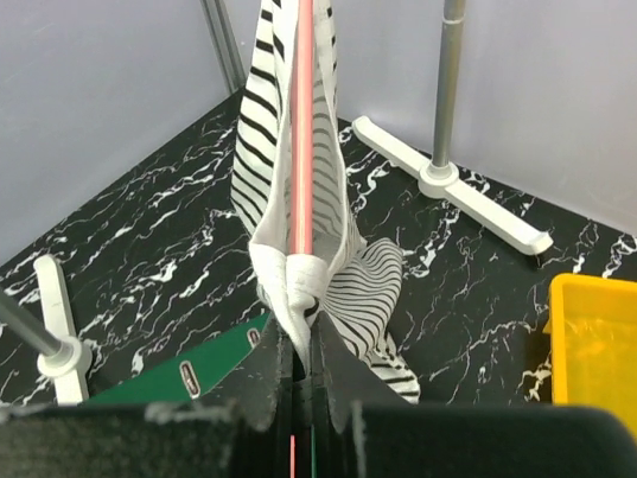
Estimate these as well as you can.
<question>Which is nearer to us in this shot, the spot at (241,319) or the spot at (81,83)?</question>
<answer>spot at (241,319)</answer>
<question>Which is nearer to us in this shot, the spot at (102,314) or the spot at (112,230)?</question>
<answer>spot at (102,314)</answer>
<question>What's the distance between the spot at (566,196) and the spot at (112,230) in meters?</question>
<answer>0.681</answer>
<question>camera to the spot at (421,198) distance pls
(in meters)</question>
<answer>0.703</answer>
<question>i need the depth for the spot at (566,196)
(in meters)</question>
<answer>0.653</answer>
